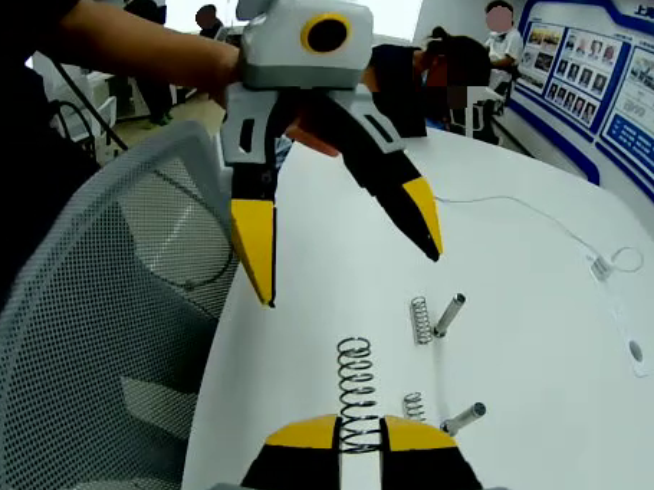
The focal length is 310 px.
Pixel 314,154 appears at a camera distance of 21.9 inches.
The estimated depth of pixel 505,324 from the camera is 11.8 inches.
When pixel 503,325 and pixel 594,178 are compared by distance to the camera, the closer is pixel 503,325.
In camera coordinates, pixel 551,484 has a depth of 6.1 inches.
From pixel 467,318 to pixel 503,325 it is 1.9 inches.
